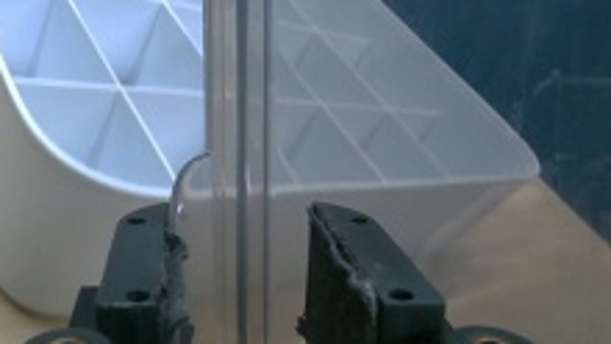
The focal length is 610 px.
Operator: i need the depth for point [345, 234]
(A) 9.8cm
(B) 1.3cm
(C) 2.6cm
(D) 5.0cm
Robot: A
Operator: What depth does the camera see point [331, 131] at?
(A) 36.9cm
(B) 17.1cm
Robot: B
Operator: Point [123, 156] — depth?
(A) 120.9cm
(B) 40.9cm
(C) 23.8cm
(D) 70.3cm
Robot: C
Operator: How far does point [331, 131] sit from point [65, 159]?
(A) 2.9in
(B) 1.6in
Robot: A
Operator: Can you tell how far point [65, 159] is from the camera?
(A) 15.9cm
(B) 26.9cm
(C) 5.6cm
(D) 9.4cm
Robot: A
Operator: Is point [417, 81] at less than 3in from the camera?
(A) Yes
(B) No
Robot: B
